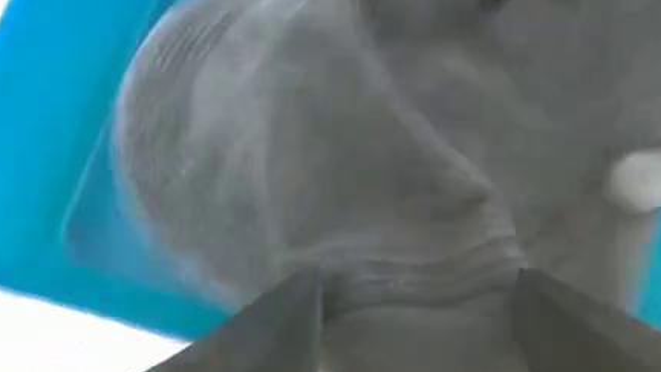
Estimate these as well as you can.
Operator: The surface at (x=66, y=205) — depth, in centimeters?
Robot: 22.9 cm or so.
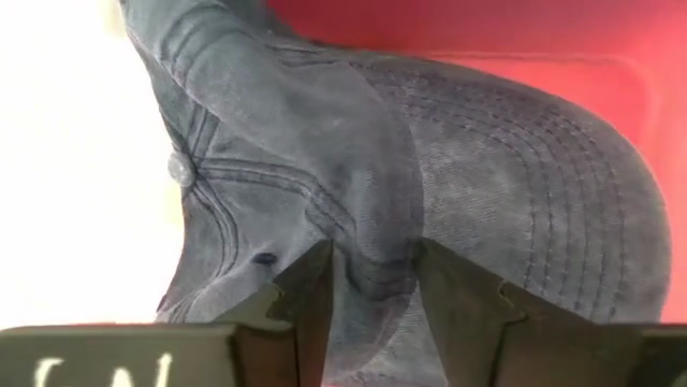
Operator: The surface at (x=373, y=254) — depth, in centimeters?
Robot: 11.0 cm or so.
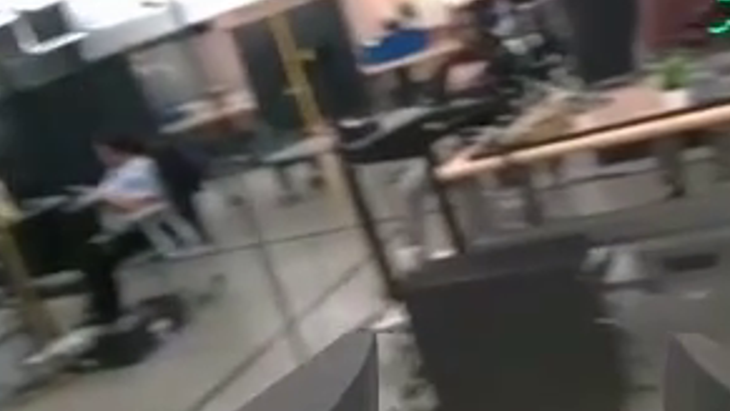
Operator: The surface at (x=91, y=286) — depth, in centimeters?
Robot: 455.9 cm or so.
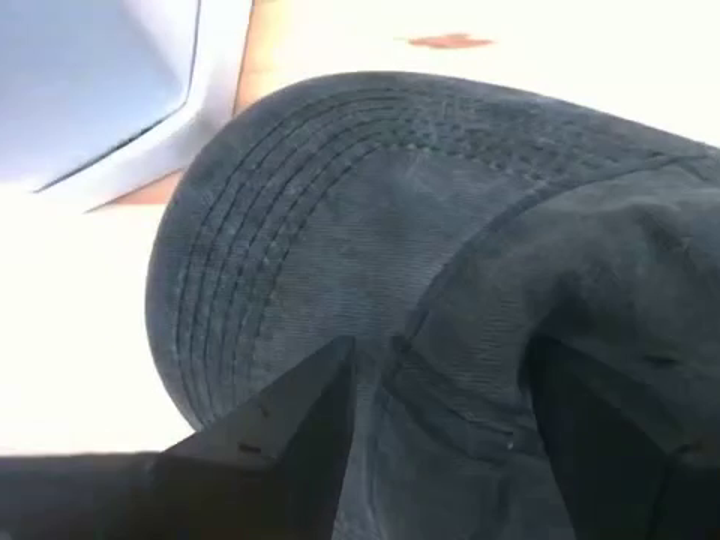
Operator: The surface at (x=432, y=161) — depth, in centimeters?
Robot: 12.7 cm or so.
